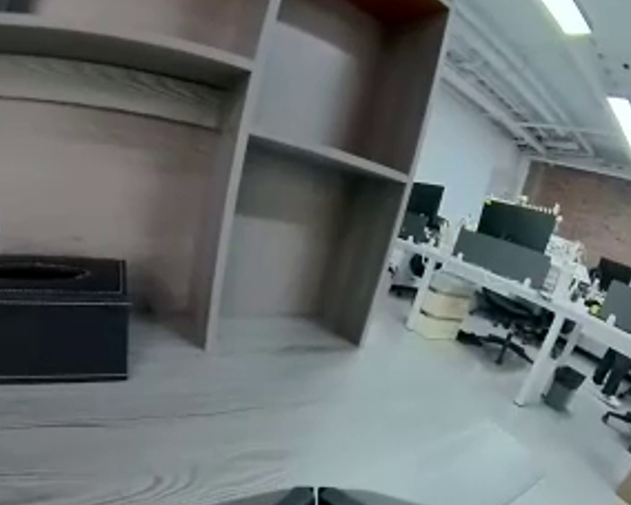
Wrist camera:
How far from the camera would you say the black box @ (21, 317) is in m? Digits only. 0.230
Estimate depth: the point at (256, 283). (Unit: m) Digits only. 0.549
The point at (103, 308) and the point at (418, 270): how much farther off is the second one in m? Digits only. 3.945
How far do you reckon the point at (418, 270) is from the black box @ (21, 317) in m? Digits only. 4.287
How much is the distance from the point at (103, 308) to the point at (63, 112) in m? Digits only. 0.271
Quick one: the point at (63, 112) or the point at (518, 385), which is farther out from the camera? point at (518, 385)
Is the distance from the camera to the point at (52, 385) smaller than the distance from the camera to the point at (196, 370)? Yes.
